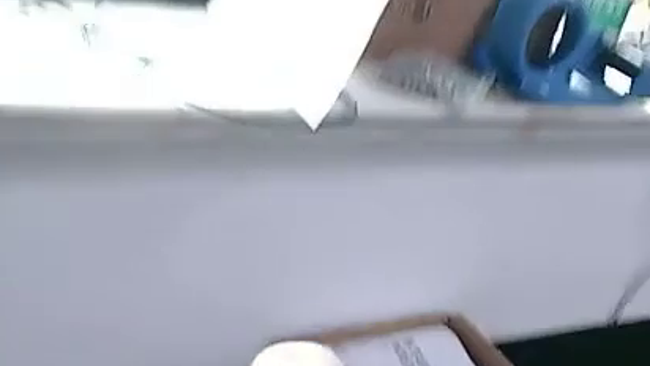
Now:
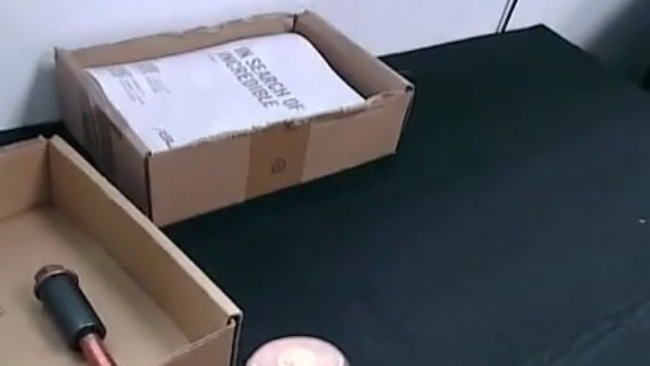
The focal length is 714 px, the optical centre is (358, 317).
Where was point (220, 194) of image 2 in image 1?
out of view
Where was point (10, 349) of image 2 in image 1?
out of view
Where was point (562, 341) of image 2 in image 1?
out of view
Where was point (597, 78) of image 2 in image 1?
out of view
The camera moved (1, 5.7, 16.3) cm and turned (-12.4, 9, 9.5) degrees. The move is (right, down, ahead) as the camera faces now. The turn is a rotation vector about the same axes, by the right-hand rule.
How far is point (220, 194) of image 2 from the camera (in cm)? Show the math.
Match in image 1: out of view, so can't triangulate
Estimated depth ≈ 41.3 cm
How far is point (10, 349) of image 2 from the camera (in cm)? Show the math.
Match in image 1: out of view, so can't triangulate
Estimated depth ≈ 30.8 cm
